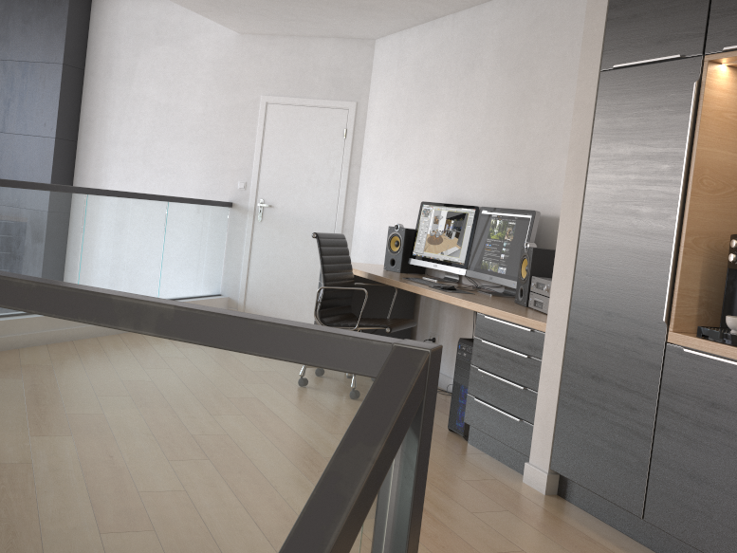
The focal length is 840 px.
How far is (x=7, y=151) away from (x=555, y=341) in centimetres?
676

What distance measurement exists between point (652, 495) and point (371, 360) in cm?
246

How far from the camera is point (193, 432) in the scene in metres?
1.24

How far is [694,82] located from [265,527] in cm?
259

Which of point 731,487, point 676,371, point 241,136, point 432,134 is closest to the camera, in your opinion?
point 731,487

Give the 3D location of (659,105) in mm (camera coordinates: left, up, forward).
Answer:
(-1159, 679, 3296)

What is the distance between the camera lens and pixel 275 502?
1194 millimetres

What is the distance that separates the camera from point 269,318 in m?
1.20

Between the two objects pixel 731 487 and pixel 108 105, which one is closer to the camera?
pixel 731 487

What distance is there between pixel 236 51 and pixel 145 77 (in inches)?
40.9

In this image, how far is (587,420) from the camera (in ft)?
11.7

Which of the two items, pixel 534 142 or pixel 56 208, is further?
pixel 56 208

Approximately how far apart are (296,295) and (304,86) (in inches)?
76.0

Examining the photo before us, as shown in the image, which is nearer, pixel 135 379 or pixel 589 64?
pixel 135 379

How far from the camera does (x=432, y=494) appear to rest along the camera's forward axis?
362 centimetres

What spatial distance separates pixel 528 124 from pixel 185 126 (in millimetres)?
4142

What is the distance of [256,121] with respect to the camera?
7915mm

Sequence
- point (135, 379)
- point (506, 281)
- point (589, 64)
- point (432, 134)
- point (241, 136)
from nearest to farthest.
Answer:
point (135, 379) < point (589, 64) < point (506, 281) < point (432, 134) < point (241, 136)

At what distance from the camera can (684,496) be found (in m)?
3.05

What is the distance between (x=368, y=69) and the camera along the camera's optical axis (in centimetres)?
750

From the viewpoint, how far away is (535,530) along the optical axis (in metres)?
3.32

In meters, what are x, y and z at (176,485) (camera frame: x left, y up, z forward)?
(0.28, -0.31, 1.25)

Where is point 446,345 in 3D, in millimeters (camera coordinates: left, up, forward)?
(-547, -485, 5912)
